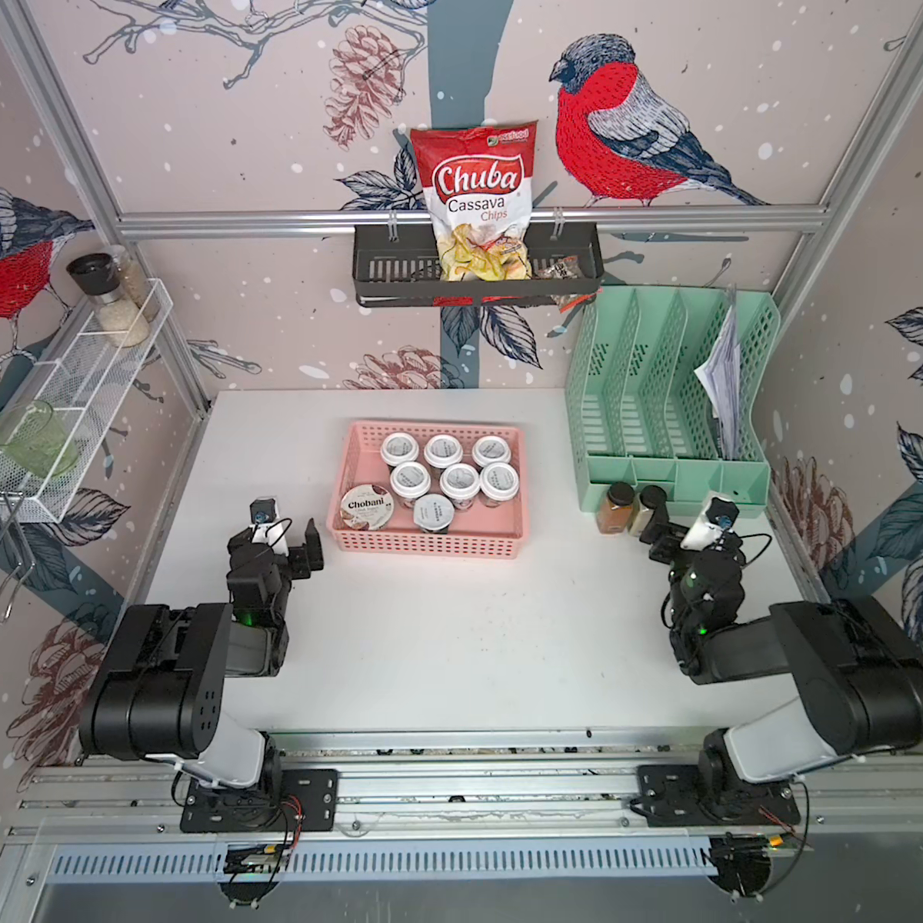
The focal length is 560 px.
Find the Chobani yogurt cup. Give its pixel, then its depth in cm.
(367, 507), 99.4 cm
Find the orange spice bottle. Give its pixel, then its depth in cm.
(609, 520), 97.7 cm
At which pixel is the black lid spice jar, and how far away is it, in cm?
(98, 274), 79.6 cm
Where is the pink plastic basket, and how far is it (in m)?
(408, 488), 0.993 m
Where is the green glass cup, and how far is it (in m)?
(31, 431), 0.703 m
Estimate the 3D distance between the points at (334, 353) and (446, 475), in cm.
39.8
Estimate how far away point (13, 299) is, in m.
0.763
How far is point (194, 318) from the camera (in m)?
1.125
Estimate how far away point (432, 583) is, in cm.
96.2
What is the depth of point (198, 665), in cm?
47.4
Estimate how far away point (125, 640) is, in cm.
49.5
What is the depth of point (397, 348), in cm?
120.3
